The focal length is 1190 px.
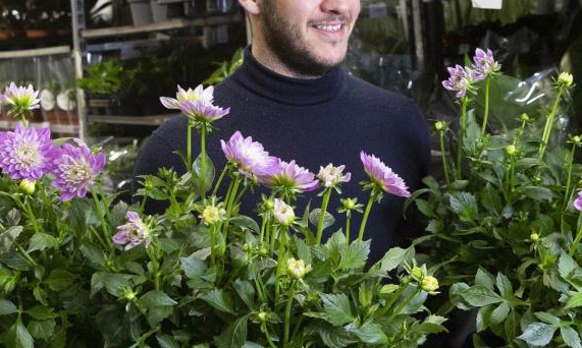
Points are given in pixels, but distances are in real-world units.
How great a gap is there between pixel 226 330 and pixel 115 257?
6.5 inches

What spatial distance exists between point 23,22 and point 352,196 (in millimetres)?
3621

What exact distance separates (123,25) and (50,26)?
57 centimetres

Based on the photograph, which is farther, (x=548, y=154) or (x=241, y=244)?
(x=548, y=154)

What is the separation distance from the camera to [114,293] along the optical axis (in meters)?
1.27

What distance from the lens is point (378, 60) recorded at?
3.19 meters

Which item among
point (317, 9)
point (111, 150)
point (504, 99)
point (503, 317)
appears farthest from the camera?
point (111, 150)

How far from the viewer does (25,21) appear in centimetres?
522

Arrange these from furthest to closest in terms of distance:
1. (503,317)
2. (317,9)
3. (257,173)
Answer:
(317,9), (503,317), (257,173)

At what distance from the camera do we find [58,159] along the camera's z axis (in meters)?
1.34

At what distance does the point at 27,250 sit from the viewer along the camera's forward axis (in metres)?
1.37

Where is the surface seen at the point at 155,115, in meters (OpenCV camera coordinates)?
(-0.50, -0.22, 4.39)

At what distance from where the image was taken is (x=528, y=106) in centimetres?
258

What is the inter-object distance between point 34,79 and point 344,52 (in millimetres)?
3339

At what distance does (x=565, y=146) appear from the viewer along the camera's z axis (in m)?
2.47

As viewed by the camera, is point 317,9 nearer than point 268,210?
No

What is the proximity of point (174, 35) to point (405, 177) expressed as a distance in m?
2.75

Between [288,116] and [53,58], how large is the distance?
10.4 ft

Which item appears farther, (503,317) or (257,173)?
(503,317)

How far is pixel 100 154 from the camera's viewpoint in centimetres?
135

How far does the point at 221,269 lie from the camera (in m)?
1.27

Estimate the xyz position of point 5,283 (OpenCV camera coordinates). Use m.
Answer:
(-0.31, 0.12, 1.30)

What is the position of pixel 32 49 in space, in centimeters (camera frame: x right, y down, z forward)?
(-111, -53, 513)
